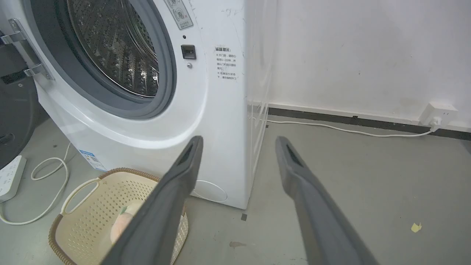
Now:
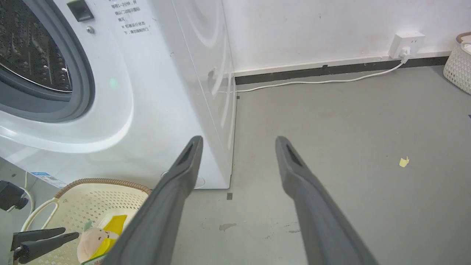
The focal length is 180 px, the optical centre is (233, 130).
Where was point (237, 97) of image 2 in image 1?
[266, 126]
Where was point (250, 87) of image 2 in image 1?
[280, 120]
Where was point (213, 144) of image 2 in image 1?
[247, 168]
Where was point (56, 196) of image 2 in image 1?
[100, 177]
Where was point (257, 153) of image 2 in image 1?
[276, 183]
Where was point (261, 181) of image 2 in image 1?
[276, 210]
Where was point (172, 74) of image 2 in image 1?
[239, 110]
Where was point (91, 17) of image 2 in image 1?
[194, 58]
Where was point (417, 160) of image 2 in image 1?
[430, 229]
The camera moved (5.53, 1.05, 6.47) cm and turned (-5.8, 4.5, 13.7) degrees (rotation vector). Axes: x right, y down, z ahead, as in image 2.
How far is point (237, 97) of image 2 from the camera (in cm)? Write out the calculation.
Same point in image 1: (266, 126)
Lens distortion: small
Without the rotation = (266, 126) rotated by (5.8, -4.5, -13.7) degrees = (248, 102)
Parallax in x = 248 - 237 = 11 px
Pixels from centre = 248 - 233 = 15 px
Depth = (focal length * move right - pixels from centre * move ahead) / parallax = (180 * 5.53 - 15 * 6.47) / 11 = (995.4 - 97.05) / 11 = 898.35 / 11 = 81.7 cm
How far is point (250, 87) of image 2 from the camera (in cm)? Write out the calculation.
Same point in image 1: (280, 120)
Lens distortion: small
Without the rotation = (280, 120) rotated by (5.8, -4.5, -13.7) degrees = (260, 93)
Parallax in x = 260 - 250 = 10 px
Pixels from centre = 260 - 233 = 27 px
Depth = (focal length * move right - pixels from centre * move ahead) / parallax = (180 * 5.53 - 27 * 6.47) / 10 = (995.4 - 174.69) / 10 = 820.71 / 10 = 82.1 cm
